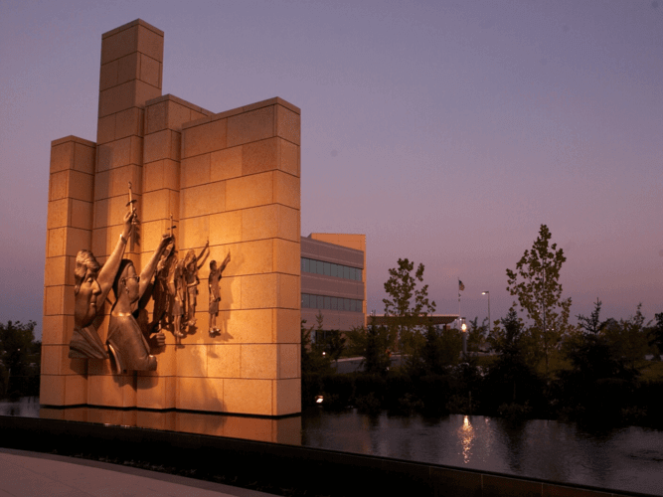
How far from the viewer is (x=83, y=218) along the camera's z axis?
18.5 m

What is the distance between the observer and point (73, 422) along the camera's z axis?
14.1 m

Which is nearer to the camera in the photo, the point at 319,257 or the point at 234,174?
the point at 234,174

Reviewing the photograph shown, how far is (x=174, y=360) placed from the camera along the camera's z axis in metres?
16.3

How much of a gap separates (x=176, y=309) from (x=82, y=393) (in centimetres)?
481

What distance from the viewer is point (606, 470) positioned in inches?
334

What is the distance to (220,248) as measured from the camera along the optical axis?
15.6 meters

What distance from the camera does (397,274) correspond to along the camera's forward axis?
34709 mm

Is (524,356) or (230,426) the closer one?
(230,426)

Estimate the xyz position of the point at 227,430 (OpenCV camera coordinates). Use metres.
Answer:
(-2.10, 3.66, 12.40)

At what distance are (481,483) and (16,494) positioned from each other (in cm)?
736

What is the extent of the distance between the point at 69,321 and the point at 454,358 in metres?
11.4

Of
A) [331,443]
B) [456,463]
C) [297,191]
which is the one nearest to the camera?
[456,463]

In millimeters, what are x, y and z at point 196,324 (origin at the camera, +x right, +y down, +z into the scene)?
(-3449, 1938, 15738)

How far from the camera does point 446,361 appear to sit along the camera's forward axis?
17.9 metres

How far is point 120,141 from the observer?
1795cm

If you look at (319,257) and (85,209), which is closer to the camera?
(85,209)

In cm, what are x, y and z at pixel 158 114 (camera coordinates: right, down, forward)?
(-483, -373, 1724)

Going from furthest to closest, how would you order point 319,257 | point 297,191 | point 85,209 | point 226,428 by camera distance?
point 319,257 → point 85,209 → point 297,191 → point 226,428

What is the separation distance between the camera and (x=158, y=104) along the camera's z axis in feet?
56.6

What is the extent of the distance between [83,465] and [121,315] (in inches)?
172

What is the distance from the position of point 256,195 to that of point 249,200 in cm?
24

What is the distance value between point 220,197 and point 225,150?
1201 mm
